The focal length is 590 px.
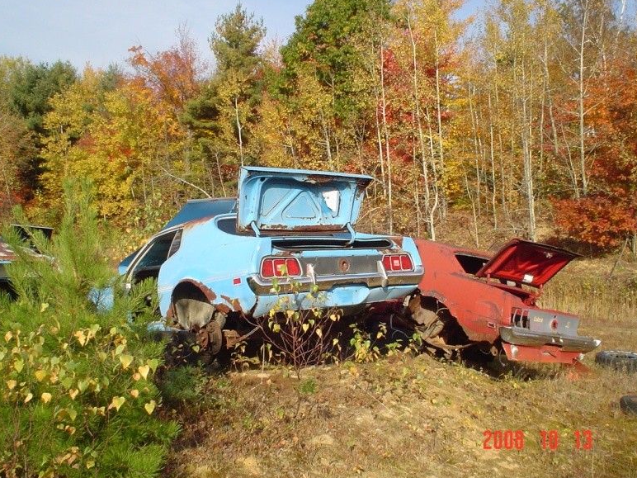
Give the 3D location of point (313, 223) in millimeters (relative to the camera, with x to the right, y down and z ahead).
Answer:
(-61, -178, 6700)

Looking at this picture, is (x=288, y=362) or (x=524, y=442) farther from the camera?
(x=288, y=362)

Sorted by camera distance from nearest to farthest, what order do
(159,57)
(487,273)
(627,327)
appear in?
1. (487,273)
2. (627,327)
3. (159,57)

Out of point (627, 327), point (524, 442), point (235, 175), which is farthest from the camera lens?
point (235, 175)

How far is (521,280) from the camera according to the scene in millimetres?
7027

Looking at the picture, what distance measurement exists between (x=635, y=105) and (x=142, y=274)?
62.0 feet

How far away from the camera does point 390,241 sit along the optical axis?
6.43 m

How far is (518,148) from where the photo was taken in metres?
26.8

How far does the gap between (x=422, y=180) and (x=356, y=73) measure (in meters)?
4.76

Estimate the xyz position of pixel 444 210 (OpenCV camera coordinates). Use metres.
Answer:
(5.25, -1.17, 24.64)

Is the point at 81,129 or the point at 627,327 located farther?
the point at 81,129

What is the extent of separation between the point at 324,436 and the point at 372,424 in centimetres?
55

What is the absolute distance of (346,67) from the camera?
79.8 ft

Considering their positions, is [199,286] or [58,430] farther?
[199,286]

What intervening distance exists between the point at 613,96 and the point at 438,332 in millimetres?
18190

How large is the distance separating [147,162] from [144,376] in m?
30.2

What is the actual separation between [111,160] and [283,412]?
101ft

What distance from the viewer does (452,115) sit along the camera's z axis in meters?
24.1

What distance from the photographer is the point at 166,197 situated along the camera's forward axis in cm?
2812

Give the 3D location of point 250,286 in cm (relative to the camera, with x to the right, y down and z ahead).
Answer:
(-60, 42, 520)

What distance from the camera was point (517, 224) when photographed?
24505 mm

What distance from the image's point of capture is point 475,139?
26796mm

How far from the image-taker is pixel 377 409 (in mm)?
5476
